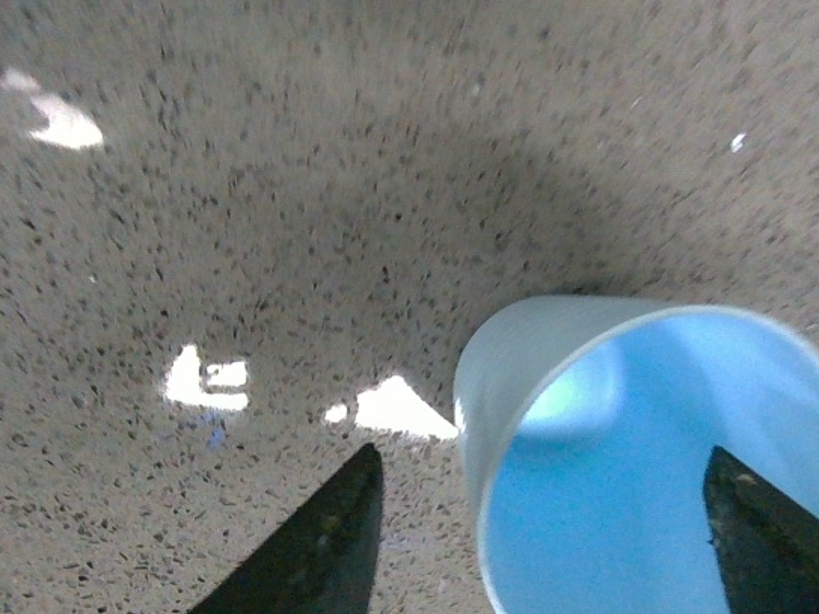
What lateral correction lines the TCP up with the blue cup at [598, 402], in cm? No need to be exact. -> 3 cm right
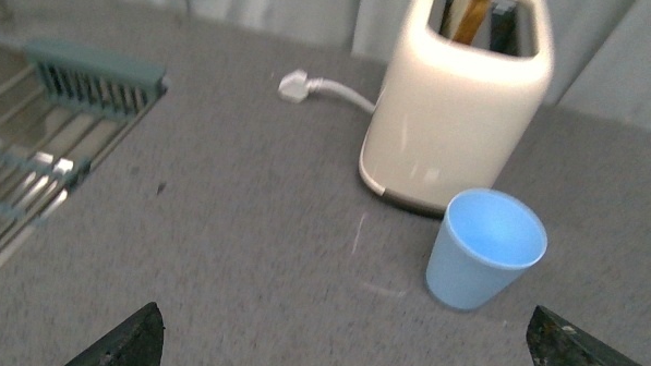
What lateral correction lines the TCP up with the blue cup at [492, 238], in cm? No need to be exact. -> 16 cm right
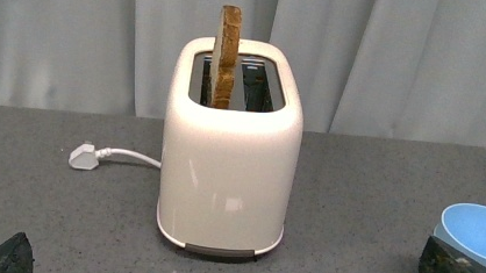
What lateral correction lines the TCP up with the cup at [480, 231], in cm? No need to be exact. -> 27 cm right
